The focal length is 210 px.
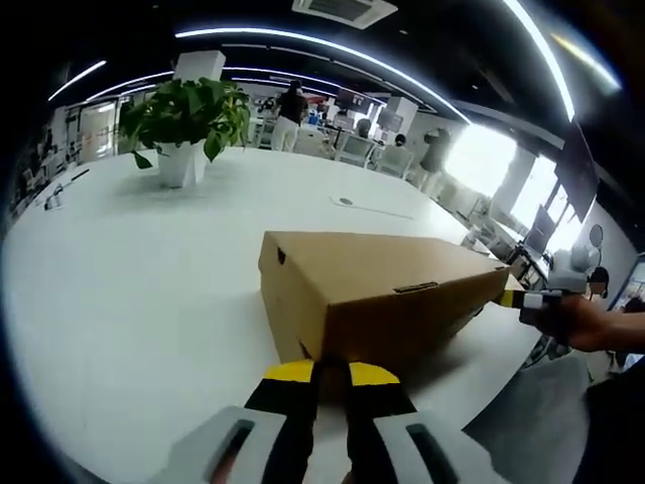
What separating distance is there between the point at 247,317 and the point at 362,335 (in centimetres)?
17.5

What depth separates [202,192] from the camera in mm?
432

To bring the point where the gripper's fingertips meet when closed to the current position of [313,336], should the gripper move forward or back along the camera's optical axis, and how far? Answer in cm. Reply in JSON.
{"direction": "back", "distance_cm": 1.9}

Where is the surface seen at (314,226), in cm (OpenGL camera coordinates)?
(-3.7, 7.7, -44.3)

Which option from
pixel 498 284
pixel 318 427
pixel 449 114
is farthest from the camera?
pixel 449 114

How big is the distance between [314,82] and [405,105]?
2.609m

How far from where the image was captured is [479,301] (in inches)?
6.96

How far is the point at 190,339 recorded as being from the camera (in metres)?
0.185

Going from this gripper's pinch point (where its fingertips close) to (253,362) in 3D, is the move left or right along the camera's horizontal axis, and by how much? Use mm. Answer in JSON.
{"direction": "left", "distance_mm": 80}

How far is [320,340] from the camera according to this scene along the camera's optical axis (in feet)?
0.323

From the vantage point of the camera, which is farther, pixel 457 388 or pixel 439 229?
pixel 439 229

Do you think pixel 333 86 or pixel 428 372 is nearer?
pixel 428 372

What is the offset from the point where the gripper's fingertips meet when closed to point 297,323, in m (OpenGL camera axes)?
(-0.019, 0.013, -0.002)

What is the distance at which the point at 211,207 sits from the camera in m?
0.392

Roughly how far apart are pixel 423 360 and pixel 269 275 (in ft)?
0.754

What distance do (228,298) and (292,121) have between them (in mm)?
2708

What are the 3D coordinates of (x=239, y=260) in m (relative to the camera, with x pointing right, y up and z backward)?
(-0.141, 0.003, -0.301)

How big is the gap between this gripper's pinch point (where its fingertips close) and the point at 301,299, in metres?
0.033

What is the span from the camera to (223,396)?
15.3 centimetres

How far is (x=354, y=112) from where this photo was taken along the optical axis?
2.721m

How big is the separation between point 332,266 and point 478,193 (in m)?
4.807

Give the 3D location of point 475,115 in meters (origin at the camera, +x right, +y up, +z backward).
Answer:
(3.264, 3.369, -3.133)

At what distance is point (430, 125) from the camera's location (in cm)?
430.5

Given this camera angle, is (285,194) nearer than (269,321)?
No

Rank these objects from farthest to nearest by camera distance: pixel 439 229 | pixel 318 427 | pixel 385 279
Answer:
pixel 439 229 → pixel 318 427 → pixel 385 279

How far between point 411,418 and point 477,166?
521.6cm

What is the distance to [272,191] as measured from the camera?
0.529 metres
